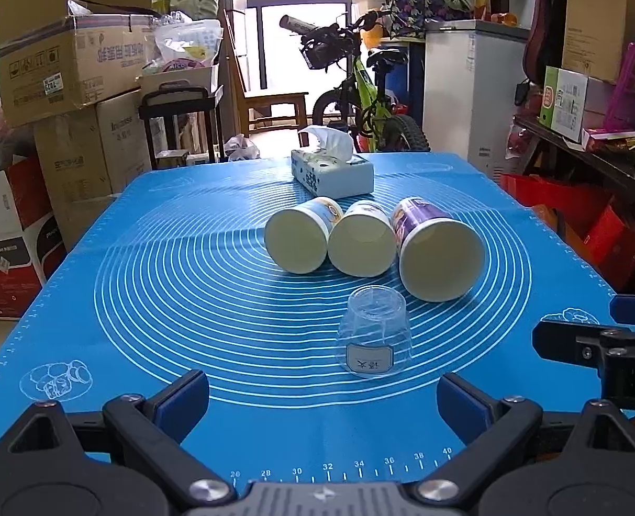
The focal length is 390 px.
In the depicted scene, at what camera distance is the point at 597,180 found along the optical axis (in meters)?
1.047

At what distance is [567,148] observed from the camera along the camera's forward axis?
94.7cm

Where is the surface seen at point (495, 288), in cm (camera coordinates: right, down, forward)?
(18.0, 2.9, 36.7)

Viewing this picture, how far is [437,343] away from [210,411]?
0.609ft

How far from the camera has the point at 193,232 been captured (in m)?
0.500

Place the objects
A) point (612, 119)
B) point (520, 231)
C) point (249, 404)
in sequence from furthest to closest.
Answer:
1. point (612, 119)
2. point (520, 231)
3. point (249, 404)

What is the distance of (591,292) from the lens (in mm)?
350

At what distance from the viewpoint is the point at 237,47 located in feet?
7.496

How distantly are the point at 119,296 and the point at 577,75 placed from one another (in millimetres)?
1221

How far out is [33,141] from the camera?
2.834ft

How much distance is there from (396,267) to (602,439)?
335mm

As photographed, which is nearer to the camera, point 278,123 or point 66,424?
point 66,424

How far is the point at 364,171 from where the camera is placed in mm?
561

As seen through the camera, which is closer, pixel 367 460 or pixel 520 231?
pixel 367 460

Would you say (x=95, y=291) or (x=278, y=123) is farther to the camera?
(x=278, y=123)

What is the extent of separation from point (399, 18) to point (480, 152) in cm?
94.6

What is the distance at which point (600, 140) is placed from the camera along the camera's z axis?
808 mm

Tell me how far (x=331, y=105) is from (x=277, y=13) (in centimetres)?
158.1

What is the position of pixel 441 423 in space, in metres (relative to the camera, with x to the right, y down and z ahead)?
(0.083, 0.110, 0.237)

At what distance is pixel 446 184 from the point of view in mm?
618

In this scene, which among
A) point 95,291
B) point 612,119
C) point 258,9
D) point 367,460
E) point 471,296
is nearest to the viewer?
point 367,460

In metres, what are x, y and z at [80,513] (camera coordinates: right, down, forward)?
(-0.039, 0.040, 0.045)

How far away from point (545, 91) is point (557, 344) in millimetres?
1243
